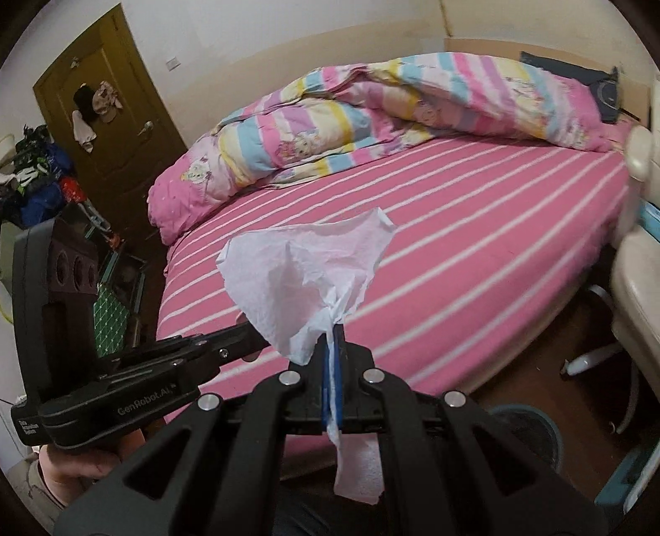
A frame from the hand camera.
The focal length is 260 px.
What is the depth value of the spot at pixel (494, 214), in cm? about 42.2cm
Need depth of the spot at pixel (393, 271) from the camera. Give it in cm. about 40.8cm
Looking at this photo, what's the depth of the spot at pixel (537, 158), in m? about 0.505m
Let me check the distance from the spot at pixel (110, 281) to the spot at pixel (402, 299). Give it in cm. about 175.8cm
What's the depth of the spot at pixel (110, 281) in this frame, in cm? about 121.9cm
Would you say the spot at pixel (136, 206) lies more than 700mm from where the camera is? yep
